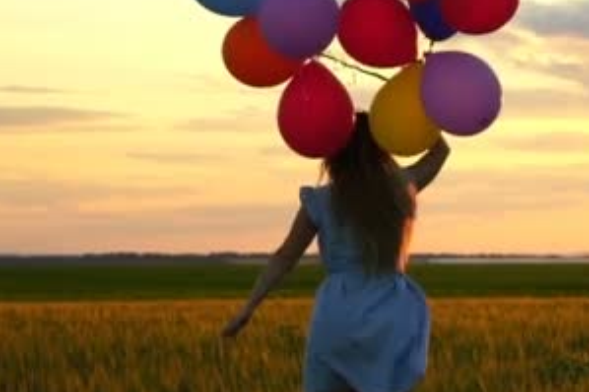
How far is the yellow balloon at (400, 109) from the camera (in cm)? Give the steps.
Edge pixels: (395, 73), (416, 156)
Real size ≈ 35.0 cm
Apparent size = √((416 - 395)² + (156 - 73)²) = 86 px
Focal length ≈ 1370 px
Distance from the camera = focal length × real size / apparent size = 1370 × 35.0 / 86 = 557.6 cm
